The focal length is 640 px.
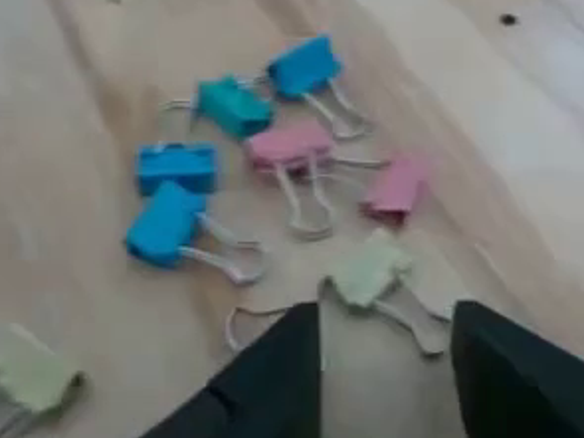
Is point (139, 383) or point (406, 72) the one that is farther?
point (406, 72)

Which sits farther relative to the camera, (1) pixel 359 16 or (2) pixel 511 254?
(1) pixel 359 16

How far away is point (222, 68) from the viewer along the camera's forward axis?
0.148m

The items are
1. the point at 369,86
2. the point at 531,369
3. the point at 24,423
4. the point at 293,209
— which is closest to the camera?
the point at 531,369

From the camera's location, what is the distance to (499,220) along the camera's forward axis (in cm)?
12.7

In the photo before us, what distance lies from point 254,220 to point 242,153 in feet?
0.056

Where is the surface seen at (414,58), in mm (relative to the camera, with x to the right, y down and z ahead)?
(30, -39, 153)

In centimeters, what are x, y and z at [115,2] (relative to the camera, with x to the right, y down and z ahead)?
(-4.3, -5.4, 16.0)

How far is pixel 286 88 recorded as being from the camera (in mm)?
141

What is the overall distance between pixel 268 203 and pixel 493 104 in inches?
2.31

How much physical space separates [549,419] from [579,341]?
5.1 cm

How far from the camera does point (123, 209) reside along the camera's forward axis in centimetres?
12.6

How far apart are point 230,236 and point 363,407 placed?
0.040m

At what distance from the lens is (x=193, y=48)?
152mm

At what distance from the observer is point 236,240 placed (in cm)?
12.3

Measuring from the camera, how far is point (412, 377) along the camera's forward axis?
0.358 feet

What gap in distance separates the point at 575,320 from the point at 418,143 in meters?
0.048

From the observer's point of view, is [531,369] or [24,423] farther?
[24,423]

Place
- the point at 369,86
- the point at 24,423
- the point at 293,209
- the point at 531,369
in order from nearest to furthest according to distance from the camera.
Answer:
the point at 531,369 → the point at 24,423 → the point at 293,209 → the point at 369,86

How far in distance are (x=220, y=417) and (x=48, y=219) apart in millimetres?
72

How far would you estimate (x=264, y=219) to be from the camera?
0.413 feet

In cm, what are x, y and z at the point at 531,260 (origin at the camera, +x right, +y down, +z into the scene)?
(4.7, 0.8, 12.2)

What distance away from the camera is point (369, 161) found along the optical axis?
0.134m
